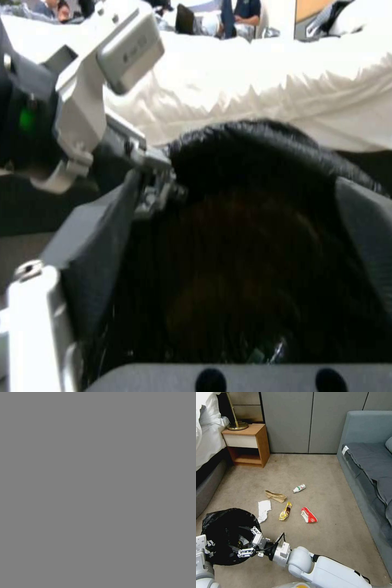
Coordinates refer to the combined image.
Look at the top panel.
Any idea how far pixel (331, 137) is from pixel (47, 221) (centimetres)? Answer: 80.2 cm
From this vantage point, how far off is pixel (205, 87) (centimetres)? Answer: 63.8 cm
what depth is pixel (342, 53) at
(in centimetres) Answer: 68.4 cm
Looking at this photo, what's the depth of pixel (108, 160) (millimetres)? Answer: 227 mm
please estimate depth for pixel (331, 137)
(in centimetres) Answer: 72.3 cm
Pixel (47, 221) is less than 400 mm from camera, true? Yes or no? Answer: no
